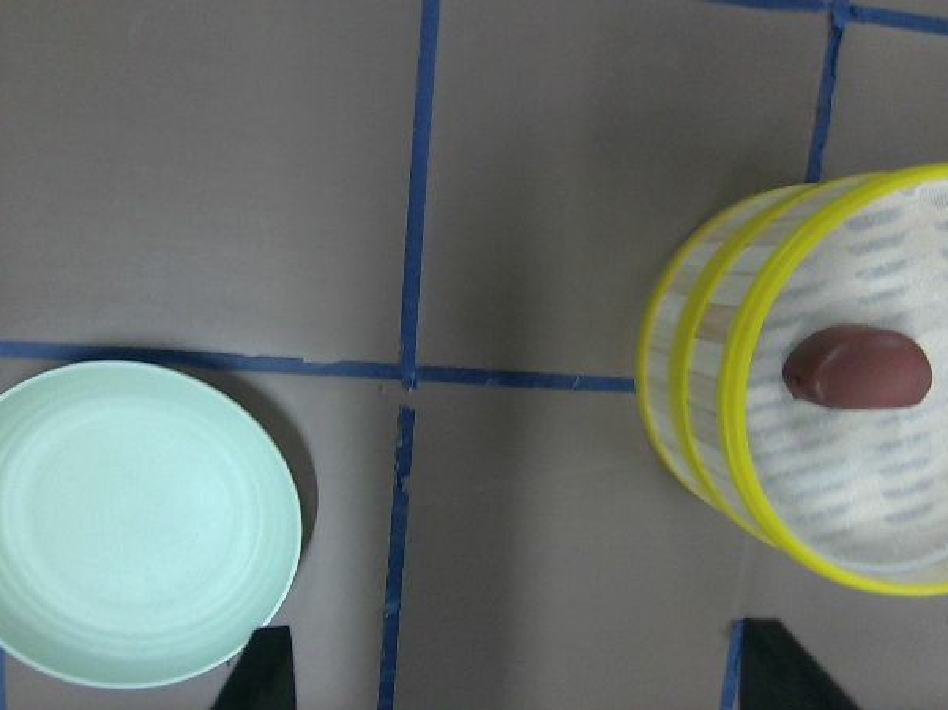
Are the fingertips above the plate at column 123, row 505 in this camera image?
No.
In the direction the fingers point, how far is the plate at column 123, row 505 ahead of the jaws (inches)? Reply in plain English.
Approx. 10.8 inches.
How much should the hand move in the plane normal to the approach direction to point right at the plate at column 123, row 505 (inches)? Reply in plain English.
Move 8.4 inches to the left and 1.9 inches down.
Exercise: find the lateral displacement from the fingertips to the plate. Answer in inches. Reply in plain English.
It comes to 8.4 inches to the left.
